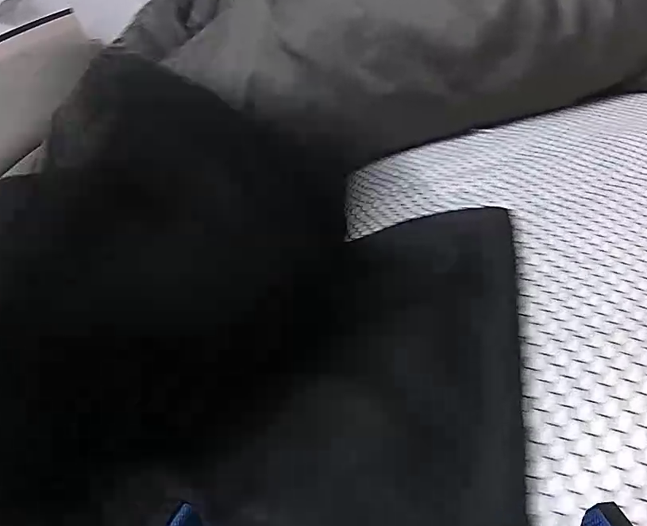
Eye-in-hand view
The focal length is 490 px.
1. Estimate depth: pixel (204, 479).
I'd estimate 0.206 meters.
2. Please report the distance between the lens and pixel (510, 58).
Looks like 0.455 meters.
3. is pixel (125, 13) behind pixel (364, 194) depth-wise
Yep.
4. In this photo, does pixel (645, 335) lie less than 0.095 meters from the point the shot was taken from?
Nope.
